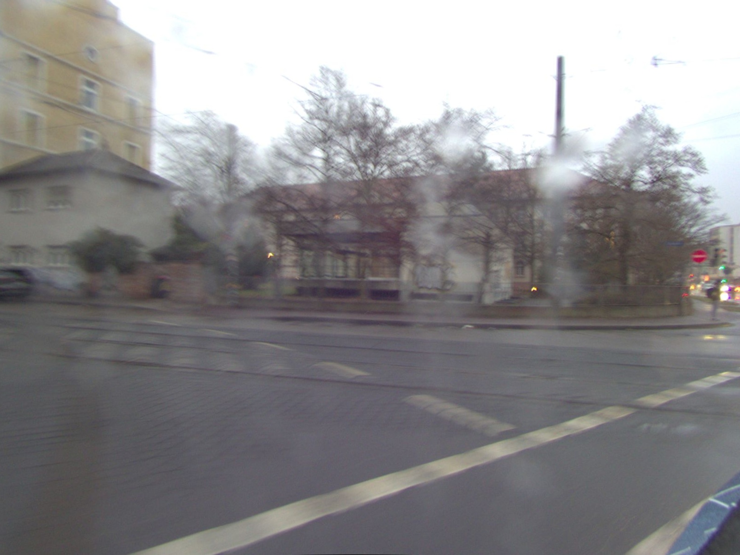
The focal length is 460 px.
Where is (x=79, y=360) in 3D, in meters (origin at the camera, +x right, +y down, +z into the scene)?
(-4.83, 1.33, 7.49)

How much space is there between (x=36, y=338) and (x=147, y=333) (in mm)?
2162

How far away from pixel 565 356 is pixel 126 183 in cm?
2467

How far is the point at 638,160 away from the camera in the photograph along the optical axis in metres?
19.9

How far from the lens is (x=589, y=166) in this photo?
21187mm

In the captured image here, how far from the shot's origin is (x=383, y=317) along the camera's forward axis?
51.6 ft

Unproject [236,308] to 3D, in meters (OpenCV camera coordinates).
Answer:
(-5.53, 1.24, 18.78)

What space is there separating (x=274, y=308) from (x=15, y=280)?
1220 cm

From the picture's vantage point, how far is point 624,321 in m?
17.1

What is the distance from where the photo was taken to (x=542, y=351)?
31.4 feet

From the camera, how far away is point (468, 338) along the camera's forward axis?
37.8 ft

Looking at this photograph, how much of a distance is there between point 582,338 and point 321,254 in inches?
536

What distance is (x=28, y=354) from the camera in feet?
25.4

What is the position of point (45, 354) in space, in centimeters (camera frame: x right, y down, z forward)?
(-563, 130, 781)

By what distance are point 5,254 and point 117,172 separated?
8.67 m

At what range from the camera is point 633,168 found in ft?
73.1

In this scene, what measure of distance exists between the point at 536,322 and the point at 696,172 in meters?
11.7

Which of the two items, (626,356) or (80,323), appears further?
(80,323)

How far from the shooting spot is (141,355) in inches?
311

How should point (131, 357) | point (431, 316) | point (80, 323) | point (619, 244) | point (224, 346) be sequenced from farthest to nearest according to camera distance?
point (619, 244) → point (431, 316) → point (80, 323) → point (224, 346) → point (131, 357)

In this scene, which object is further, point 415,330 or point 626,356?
point 415,330

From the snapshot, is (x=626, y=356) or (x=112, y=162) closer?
(x=626, y=356)

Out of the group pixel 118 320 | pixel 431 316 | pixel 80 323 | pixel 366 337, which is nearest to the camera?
pixel 366 337
